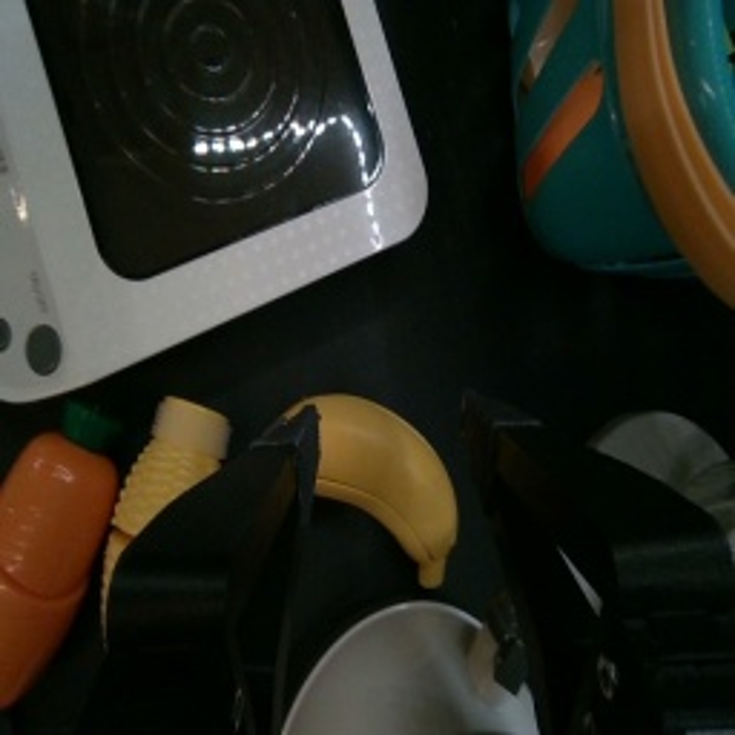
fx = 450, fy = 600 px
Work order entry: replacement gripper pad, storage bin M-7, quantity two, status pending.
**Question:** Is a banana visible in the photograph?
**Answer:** Yes, it is.

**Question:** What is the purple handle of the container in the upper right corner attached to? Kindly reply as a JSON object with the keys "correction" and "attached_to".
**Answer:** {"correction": "The handle is orange, not purple.", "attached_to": "a teal container"}

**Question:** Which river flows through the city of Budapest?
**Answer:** The Danube flows through Budapest.

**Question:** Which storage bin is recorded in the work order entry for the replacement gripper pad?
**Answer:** Storage bin M-7

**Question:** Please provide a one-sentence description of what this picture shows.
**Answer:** The picture shows a dark surface holding a toy carrot, a toy ear of corn, a toy banana, a white device with a dark panel, and a teal container with an orange handle, with black gripper jaws in the foreground.

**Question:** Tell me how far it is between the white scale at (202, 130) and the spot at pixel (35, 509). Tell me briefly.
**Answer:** About 4.5 inches apart.

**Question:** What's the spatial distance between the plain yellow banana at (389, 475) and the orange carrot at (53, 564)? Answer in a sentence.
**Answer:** That's roughly 4.7 inches.

